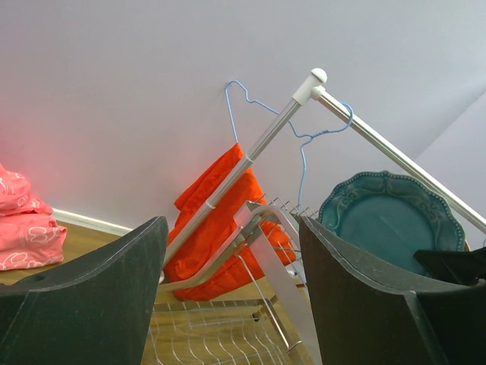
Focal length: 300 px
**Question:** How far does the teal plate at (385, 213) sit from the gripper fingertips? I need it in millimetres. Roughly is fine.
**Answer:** roughly 360 millimeters

